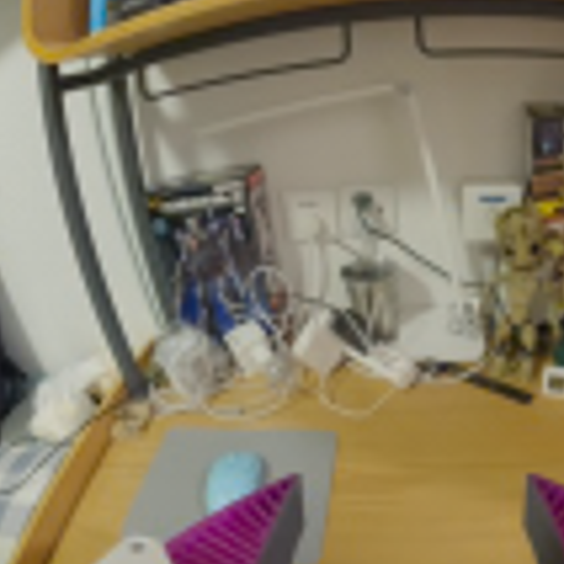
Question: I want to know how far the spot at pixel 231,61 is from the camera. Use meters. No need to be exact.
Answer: 0.67 m

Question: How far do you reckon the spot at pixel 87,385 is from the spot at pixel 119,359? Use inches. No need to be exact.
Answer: 11 in

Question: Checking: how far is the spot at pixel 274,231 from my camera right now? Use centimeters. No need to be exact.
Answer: 80 cm

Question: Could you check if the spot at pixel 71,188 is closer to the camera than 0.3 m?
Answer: no

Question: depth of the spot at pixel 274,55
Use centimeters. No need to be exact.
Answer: 65 cm

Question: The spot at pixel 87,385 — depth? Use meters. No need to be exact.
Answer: 0.92 m

